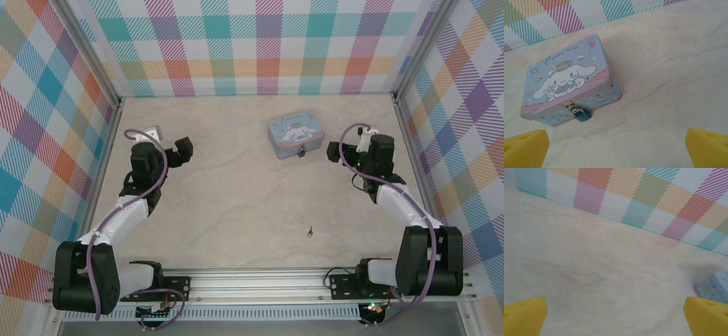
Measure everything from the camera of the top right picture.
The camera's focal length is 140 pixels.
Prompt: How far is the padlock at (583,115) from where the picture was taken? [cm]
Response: 26 cm

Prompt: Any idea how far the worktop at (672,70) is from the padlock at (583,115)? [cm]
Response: 19 cm

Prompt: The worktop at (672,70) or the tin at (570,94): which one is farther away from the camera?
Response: the worktop

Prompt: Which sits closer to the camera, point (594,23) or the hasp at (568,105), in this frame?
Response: the hasp at (568,105)

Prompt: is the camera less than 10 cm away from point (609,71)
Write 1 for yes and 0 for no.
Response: 0

